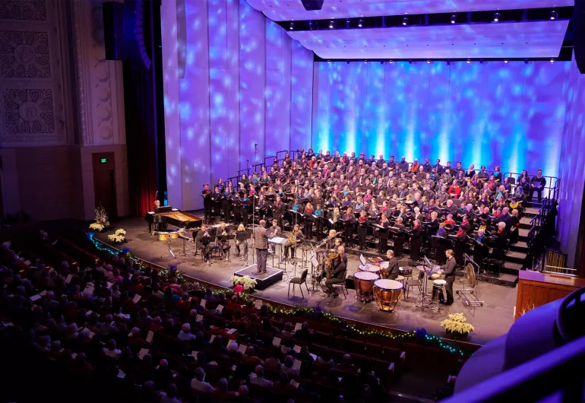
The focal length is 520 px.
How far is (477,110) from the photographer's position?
816 inches

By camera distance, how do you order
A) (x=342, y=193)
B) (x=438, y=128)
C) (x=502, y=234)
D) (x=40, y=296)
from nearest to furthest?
(x=40, y=296), (x=502, y=234), (x=342, y=193), (x=438, y=128)

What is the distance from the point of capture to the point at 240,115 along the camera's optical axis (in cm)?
2148

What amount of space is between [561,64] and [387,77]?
6946 millimetres

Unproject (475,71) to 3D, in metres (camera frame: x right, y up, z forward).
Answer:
(7.24, 5.14, 20.56)

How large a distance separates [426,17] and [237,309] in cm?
1271

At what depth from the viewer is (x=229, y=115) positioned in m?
20.8

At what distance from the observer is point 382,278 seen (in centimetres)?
1114

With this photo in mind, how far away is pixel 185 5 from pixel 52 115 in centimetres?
598

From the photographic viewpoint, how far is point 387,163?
20578mm

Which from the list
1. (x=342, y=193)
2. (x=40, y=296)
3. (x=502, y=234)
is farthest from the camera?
(x=342, y=193)

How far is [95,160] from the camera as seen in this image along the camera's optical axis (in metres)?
18.2

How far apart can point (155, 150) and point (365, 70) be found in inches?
406

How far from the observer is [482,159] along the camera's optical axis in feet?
68.1

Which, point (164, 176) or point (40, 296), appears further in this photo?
point (164, 176)

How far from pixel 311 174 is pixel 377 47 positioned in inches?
233

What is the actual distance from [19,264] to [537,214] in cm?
1391

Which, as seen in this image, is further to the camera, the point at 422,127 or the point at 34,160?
the point at 422,127

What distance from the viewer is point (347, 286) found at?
11.4 meters

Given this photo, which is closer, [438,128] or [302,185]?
[302,185]

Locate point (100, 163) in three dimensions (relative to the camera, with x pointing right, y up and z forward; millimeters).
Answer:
(-6768, 1354, 18391)

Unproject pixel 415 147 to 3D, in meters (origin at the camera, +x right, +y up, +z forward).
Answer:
(5.31, 2.32, 22.56)

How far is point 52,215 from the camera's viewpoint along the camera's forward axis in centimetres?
1825
